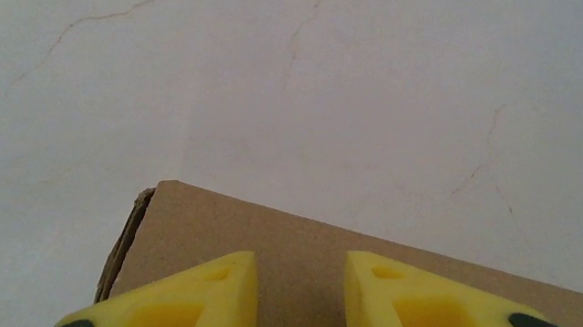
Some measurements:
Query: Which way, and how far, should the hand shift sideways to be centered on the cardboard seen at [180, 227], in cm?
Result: left by 2.8 cm
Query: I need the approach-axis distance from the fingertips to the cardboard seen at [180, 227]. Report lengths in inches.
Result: 0.4 in
